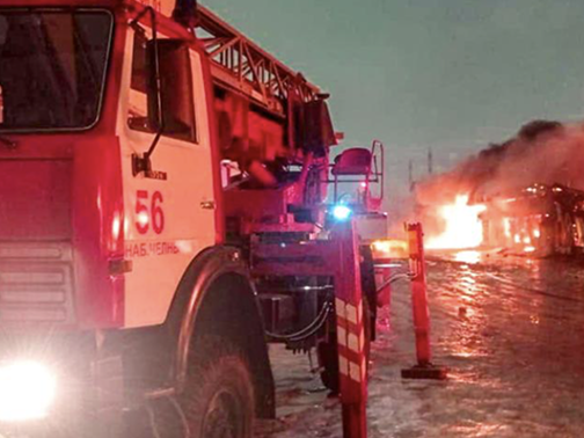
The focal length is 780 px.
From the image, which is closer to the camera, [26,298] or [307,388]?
[26,298]

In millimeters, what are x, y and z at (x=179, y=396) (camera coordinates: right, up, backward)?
(-554, -874, -3846)

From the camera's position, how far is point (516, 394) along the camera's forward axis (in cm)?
724

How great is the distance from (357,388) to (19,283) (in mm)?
2393

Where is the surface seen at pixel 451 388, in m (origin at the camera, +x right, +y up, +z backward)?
(1.56, -1.67, -7.55)

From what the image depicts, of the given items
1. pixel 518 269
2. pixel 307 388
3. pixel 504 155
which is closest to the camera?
pixel 307 388

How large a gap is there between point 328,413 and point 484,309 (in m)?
8.42

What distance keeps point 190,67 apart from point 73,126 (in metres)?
0.74

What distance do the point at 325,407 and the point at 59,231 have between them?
4.18 m

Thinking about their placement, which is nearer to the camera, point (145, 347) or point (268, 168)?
point (145, 347)

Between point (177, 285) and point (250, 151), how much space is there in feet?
8.29

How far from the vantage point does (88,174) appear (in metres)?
3.35

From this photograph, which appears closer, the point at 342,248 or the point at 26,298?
the point at 26,298

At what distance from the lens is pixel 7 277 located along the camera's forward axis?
11.3 ft

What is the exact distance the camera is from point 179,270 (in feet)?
13.2

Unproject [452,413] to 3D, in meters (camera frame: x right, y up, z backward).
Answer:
(1.37, -1.66, -6.57)

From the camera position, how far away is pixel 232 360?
436 centimetres

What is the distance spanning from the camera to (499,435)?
5866 millimetres

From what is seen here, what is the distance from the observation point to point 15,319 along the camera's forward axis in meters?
3.43

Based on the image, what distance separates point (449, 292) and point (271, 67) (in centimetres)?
1141

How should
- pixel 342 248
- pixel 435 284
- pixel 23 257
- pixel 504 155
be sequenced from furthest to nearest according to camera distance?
pixel 504 155
pixel 435 284
pixel 342 248
pixel 23 257

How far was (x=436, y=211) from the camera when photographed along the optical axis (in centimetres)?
5997

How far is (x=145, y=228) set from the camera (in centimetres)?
371
